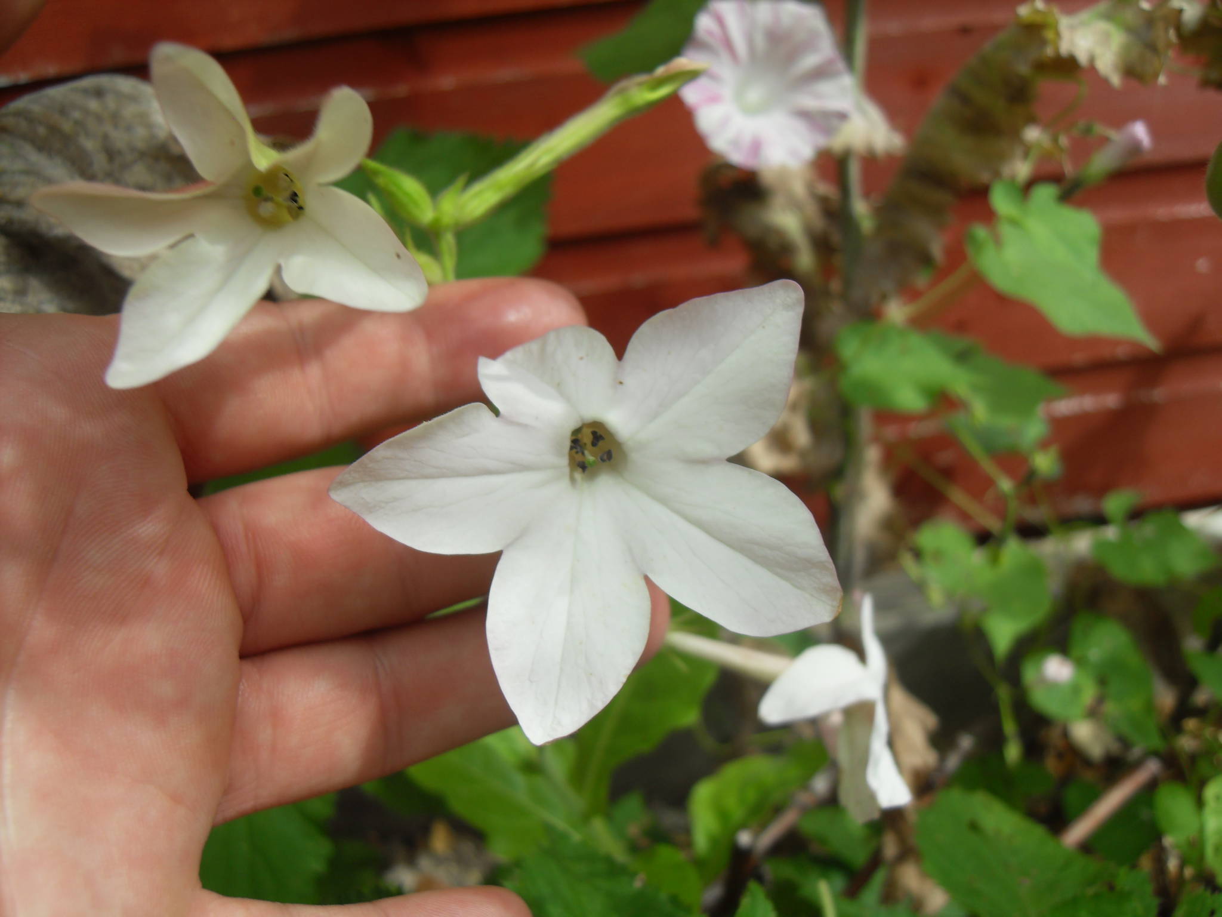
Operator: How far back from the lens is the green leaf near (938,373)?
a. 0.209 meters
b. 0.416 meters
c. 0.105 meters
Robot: a
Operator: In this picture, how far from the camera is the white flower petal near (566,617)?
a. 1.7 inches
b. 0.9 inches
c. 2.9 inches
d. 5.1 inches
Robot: d
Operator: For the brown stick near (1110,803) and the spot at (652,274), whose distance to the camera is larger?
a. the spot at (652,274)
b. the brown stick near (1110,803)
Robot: a
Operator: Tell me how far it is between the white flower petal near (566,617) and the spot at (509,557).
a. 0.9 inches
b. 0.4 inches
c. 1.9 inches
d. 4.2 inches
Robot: b
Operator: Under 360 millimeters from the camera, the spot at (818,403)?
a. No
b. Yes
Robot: b
